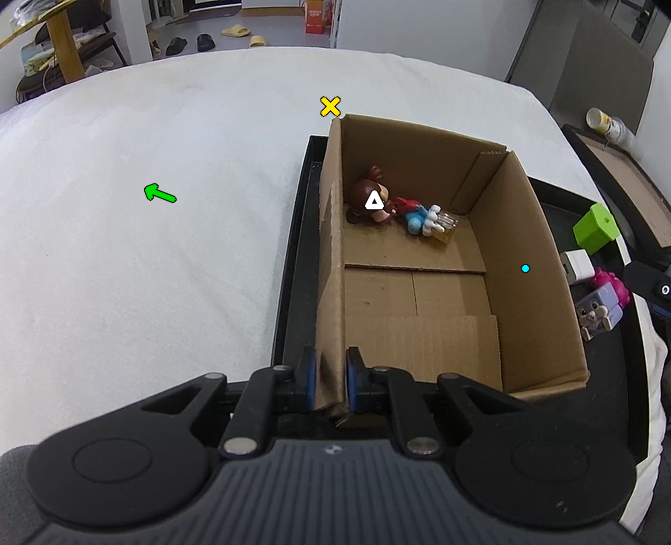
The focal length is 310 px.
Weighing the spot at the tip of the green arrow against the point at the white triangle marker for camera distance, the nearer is the point at the white triangle marker.
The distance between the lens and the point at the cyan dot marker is 197 mm.
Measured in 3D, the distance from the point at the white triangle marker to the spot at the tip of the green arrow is 241 mm.
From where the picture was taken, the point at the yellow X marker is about 381 mm away.
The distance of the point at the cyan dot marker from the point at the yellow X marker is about 326 mm.
